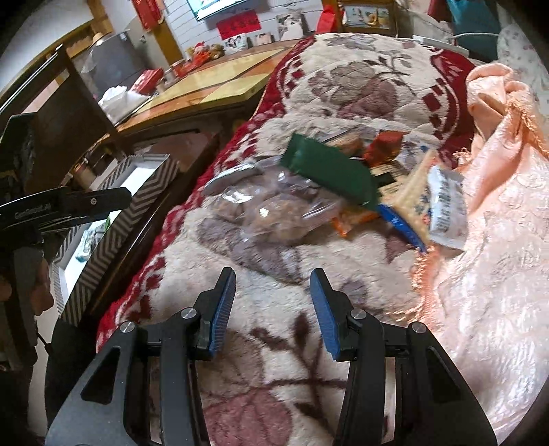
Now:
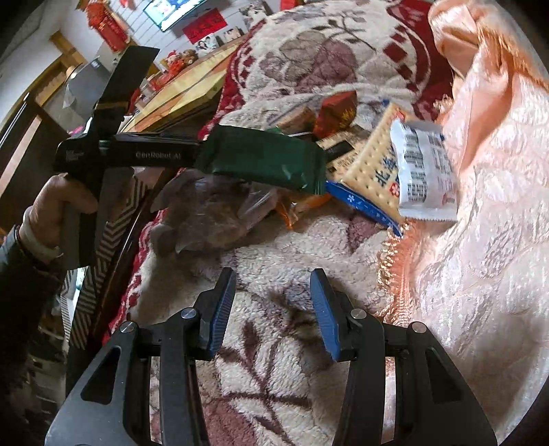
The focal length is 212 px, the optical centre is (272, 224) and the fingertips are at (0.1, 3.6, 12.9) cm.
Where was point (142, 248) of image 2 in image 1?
[169, 230]
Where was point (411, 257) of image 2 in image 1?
[434, 271]
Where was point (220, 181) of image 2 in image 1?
[289, 182]
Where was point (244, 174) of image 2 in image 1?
[322, 183]
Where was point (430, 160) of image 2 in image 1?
[454, 202]
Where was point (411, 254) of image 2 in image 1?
[434, 269]
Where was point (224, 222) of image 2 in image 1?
[290, 220]
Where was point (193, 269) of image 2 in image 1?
[244, 259]
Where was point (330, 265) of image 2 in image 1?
[375, 270]
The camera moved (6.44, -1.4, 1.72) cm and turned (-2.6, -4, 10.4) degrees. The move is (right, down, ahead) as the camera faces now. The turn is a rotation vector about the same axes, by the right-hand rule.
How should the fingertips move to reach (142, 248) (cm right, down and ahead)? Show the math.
In image 1: (169, 230)
Lens distortion: too large to triangulate
Depth by eye ≈ 26.1 cm
Right of the camera ≈ -18.6 cm
Down from the camera ≈ 3.4 cm
From the fingertips = (right, down, depth) - fingertips = (-18.6, 3.4, 26.1) - (0.1, 3.6, 12.9) = (-18.7, -0.2, 13.2) cm
Would closing now pinch that exact spot? no
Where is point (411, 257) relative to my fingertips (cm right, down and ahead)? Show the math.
In image 1: (434, 271)
Lens distortion: too large to triangulate
Depth by eye ≈ 11.3 cm
Right of the camera ≈ 8.9 cm
Down from the camera ≈ 2.1 cm
From the fingertips = (right, down, depth) - fingertips = (8.9, 2.1, 11.3) - (0.1, 3.6, 12.9) = (8.8, -1.5, -1.6) cm
Would closing now pinch that exact spot? no
